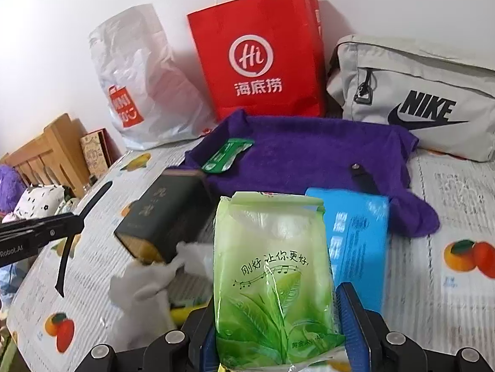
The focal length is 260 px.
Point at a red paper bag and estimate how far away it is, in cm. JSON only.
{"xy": [260, 45], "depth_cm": 38.6}
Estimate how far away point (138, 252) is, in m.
0.284
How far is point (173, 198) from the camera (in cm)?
28.7
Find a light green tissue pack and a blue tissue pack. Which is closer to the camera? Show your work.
Light green tissue pack: at (276, 324), depth ≈ 9.3 cm
Blue tissue pack: at (356, 218), depth ≈ 23.0 cm
Compare the depths: 9.3 < 23.0
Answer: light green tissue pack
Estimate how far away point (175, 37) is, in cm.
48.5
